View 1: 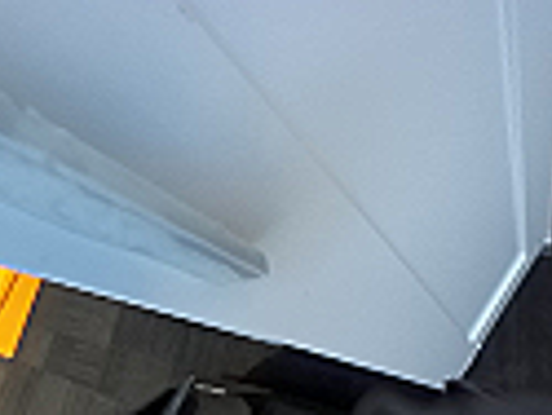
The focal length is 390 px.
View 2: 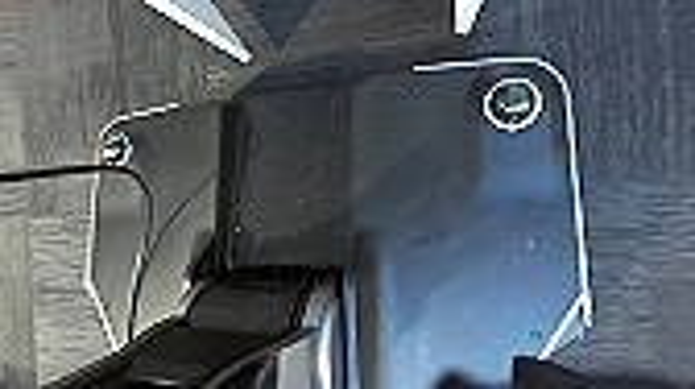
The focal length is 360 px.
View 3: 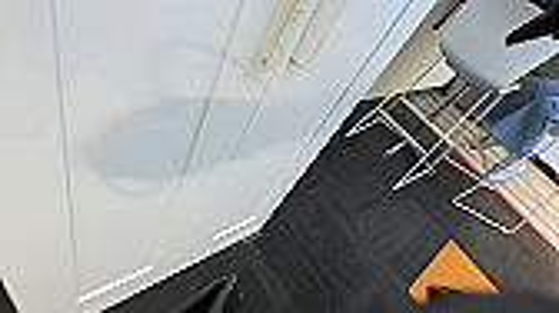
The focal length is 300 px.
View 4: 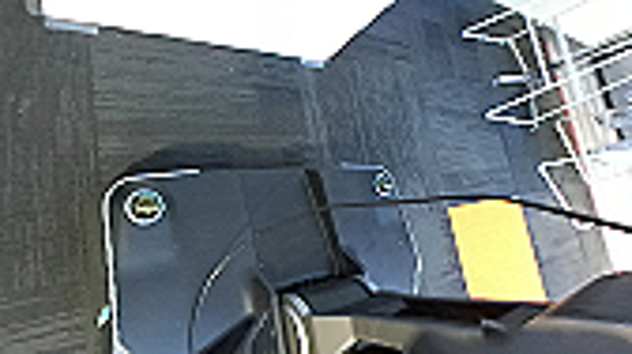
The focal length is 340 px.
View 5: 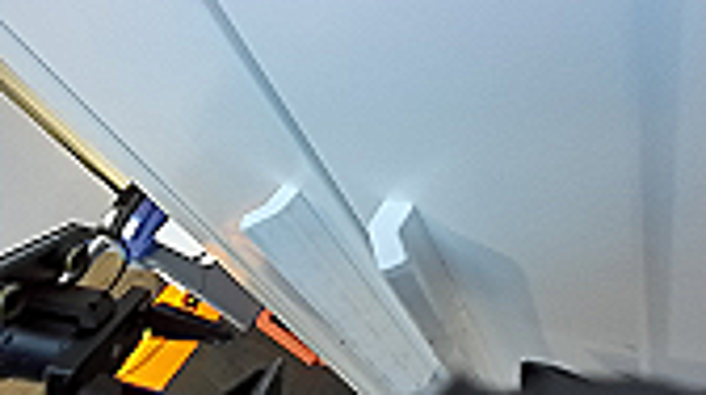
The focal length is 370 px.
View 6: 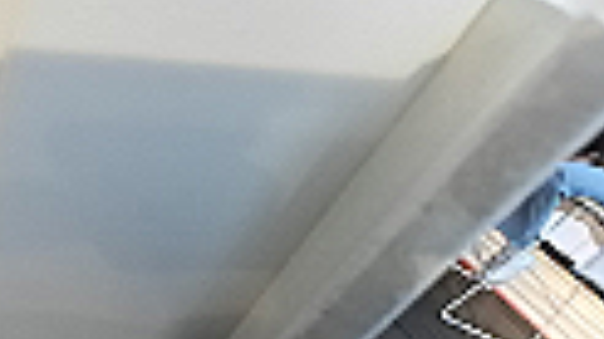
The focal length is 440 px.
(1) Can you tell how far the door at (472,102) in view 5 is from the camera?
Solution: Around 0.1m.
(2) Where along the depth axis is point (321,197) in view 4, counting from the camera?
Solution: The camera is 0.8m from point (321,197) in view 4.
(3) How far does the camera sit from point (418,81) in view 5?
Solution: Around 0.1m.
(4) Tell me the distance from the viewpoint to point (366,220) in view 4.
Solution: Its depth is about 0.8m.
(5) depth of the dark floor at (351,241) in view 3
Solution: 1.5m.
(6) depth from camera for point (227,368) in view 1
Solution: It's roughly 1.1m from the lens.
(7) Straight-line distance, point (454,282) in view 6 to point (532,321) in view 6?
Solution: I'd say 0.5m.
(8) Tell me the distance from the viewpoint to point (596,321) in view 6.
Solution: 2.9m.
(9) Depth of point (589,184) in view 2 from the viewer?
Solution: I'd estimate 0.6m.
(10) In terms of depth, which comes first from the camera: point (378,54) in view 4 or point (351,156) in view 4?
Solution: It looks like point (351,156) in view 4 is nearer.
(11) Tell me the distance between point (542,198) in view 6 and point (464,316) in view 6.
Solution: Roughly 0.8m.
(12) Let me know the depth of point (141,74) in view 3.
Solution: 0.4m or so.
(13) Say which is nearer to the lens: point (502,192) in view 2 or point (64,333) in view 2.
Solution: Point (502,192) in view 2 sits closer.
